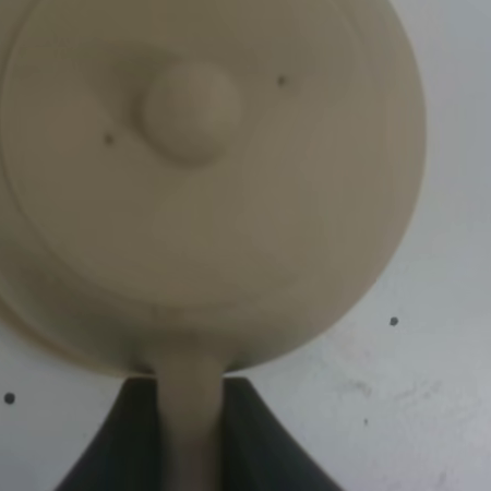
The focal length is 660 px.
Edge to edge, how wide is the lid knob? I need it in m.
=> 0.023 m
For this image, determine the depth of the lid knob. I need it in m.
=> 0.158 m
